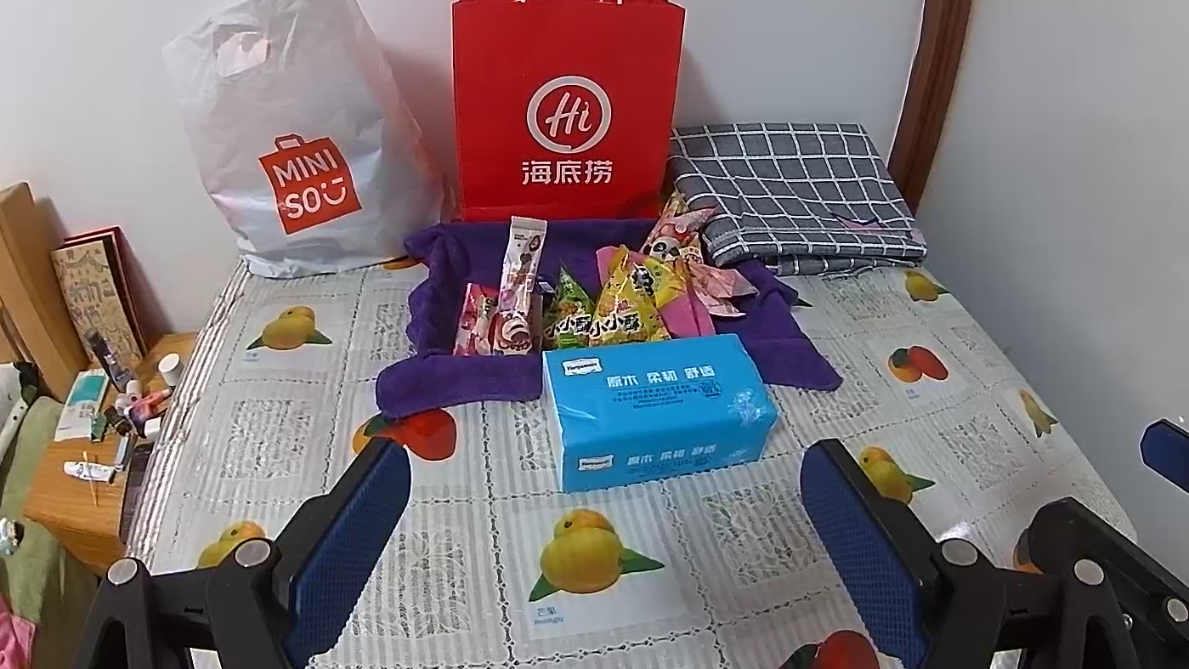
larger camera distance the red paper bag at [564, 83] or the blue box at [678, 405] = red paper bag
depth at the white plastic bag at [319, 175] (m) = 0.449
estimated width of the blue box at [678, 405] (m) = 0.099
